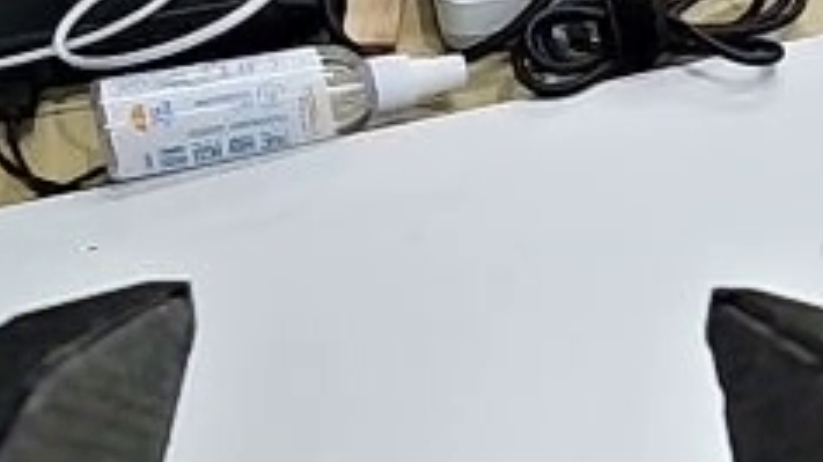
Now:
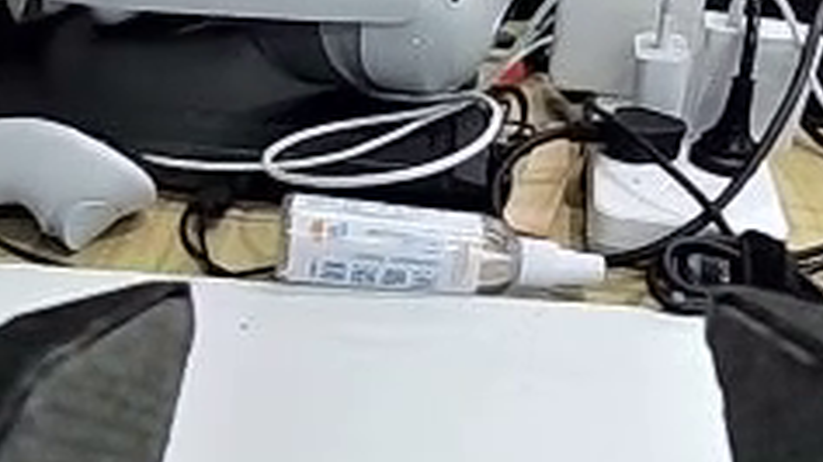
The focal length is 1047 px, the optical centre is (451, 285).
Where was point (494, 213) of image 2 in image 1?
[333, 33]
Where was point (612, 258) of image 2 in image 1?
[471, 52]
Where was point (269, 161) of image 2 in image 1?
[62, 42]
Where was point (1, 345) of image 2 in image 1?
on the gripper
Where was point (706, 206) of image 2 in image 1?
out of view
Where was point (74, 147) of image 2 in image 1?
out of view
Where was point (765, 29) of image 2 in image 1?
out of view
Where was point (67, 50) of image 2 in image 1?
out of view
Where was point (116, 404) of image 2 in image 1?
on the gripper
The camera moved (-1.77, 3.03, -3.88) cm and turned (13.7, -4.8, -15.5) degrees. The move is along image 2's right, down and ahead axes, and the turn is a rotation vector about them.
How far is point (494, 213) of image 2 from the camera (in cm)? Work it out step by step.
In image 1: (333, 33)
Lens distortion: small
Corrected for the turn = (333, 33) rotated by (-13.7, 4.8, 15.5) degrees = (459, 276)
Parallax in y = 276 - 213 = 63 px
Pixels from centre = 276 - 285 = -9 px
Depth = (focal length · move down - pixels from centre · move ahead) / parallax = (1047 · 3.03 - (-9) · (-3.88)) / 63 = (3172.41 - 34.92) / 63 = 3137.49 / 63 = 49.8 cm
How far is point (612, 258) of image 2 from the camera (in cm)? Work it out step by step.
In image 1: (471, 52)
Lens distortion: small
Corrected for the turn = (471, 52) rotated by (-13.7, 4.8, 15.5) degrees = (584, 328)
Parallax in y = 328 - 258 = 70 px
Pixels from centre = 328 - 285 = 43 px
Depth = (focal length · move down - pixels from centre · move ahead) / parallax = (1047 · 3.03 - 43 · (-3.88)) / 70 = (3172.41 - (-166.84)) / 70 = 3339.25 / 70 = 47.7 cm
